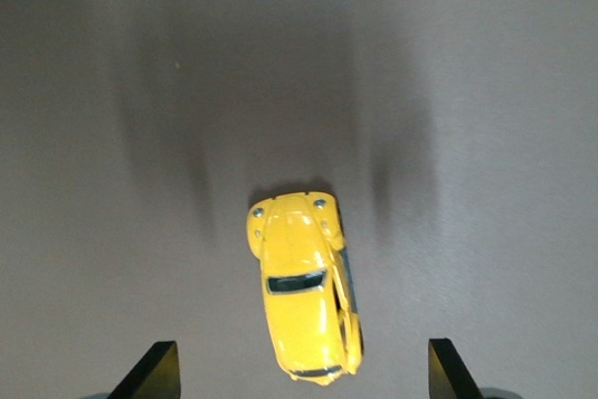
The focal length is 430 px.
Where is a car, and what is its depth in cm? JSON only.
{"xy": [294, 228], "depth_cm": 19.7}
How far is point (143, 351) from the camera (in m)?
0.248
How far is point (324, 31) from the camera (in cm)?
20.5
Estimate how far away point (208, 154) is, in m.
0.222
